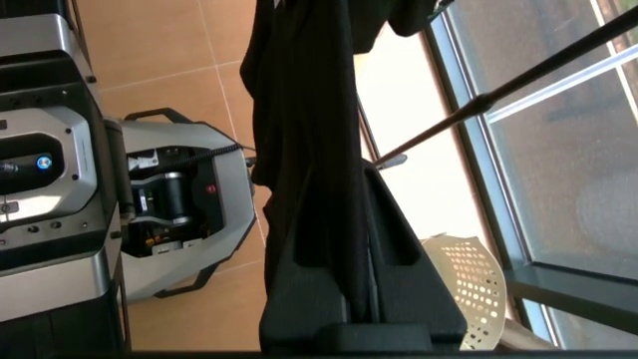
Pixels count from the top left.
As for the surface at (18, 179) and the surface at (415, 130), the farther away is the surface at (415, 130).
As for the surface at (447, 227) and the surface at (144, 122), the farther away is the surface at (447, 227).
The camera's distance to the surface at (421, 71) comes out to 1.40 m.
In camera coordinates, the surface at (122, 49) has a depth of 1.22 m.
